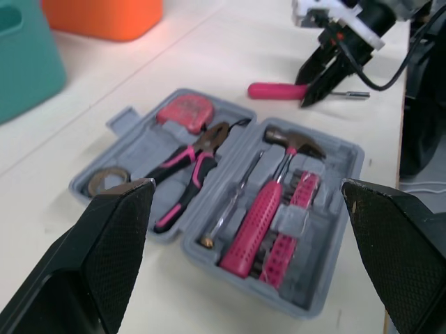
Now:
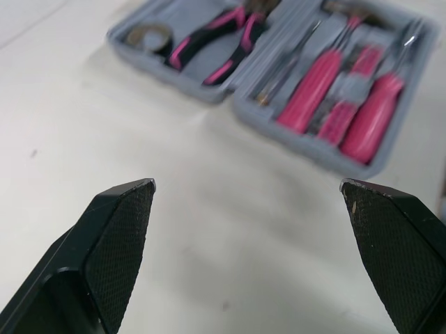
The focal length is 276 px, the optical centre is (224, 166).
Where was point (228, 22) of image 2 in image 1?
[182, 159]
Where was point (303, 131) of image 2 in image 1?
[246, 274]
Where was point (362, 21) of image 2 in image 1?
[297, 151]
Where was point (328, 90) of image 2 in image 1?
[270, 225]
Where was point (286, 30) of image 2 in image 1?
[231, 166]
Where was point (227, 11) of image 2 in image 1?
[181, 148]
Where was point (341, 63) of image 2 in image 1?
[281, 195]
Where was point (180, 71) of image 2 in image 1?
hidden
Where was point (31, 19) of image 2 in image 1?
[4, 166]
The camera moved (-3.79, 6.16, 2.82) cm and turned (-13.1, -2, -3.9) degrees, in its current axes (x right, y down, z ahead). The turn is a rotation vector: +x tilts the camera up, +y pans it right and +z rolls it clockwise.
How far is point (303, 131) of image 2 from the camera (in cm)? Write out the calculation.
In image 1: (246, 274)
Lens distortion: small
Without the rotation = (246, 274) rotated by (13.1, 2, 3.9) degrees = (249, 208)
Disparity in y = 208 − 131 = 77 px
Pixels from centre = 208 − 166 = 42 px
Depth = (focal length × move down − pixels from centre × move ahead) / disparity = (276 × 6.16 − 42 × 2.82) / 77 = (1700.16 − 118.44) / 77 = 1581.72 / 77 = 20.5 cm
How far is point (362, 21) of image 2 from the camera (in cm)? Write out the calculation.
In image 1: (297, 151)
Lens distortion: small
Without the rotation = (297, 151) rotated by (13.1, 2, 3.9) degrees = (314, 91)
Disparity in y = 91 − 21 = 70 px
Pixels from centre = 91 − 166 = -75 px
Depth = (focal length × move down − pixels from centre × move ahead) / disparity = (276 × 6.16 − (-75) × 2.82) / 70 = (1700.16 − (-211.5)) / 70 = 1911.66 / 70 = 27.3 cm
